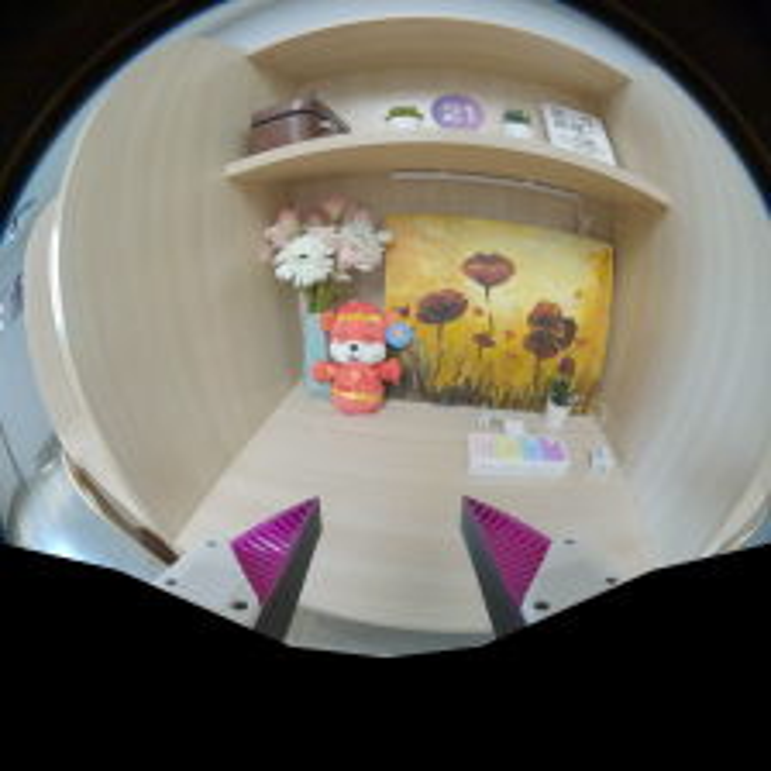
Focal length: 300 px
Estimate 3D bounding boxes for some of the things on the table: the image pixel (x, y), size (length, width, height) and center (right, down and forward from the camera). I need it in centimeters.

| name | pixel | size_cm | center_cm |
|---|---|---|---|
| white pastel box | [487, 452] | [18.6, 6.3, 3.8] | [22.9, 12.7, 47.4] |

